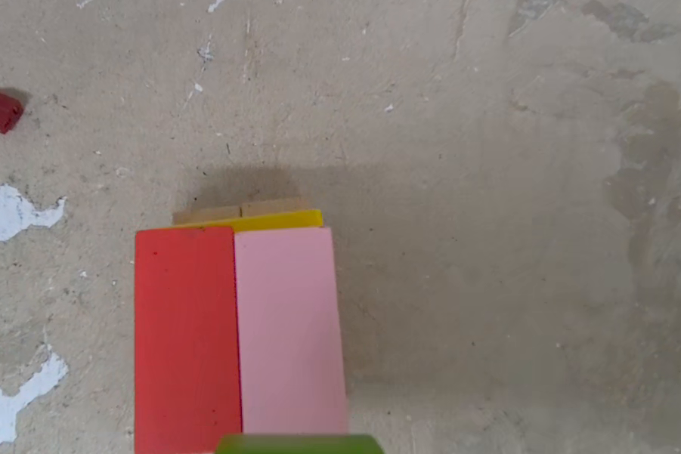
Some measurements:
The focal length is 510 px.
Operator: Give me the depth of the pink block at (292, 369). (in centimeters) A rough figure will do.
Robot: 14
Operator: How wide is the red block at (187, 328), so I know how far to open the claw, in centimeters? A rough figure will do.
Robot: 3
